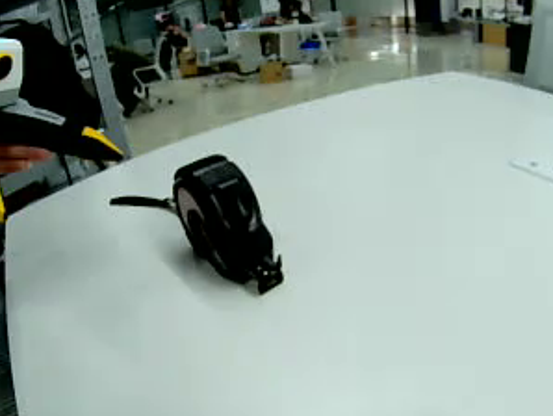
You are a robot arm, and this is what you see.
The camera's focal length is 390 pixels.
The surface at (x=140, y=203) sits forty-six centimetres from the camera.
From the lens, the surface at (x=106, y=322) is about twenty-eight centimetres away.
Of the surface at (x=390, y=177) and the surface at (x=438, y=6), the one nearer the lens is the surface at (x=390, y=177).
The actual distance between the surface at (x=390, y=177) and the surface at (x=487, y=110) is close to thirty-six centimetres.
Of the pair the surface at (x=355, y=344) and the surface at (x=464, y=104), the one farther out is the surface at (x=464, y=104).
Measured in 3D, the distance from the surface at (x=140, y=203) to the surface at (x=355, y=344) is thirty-three centimetres.
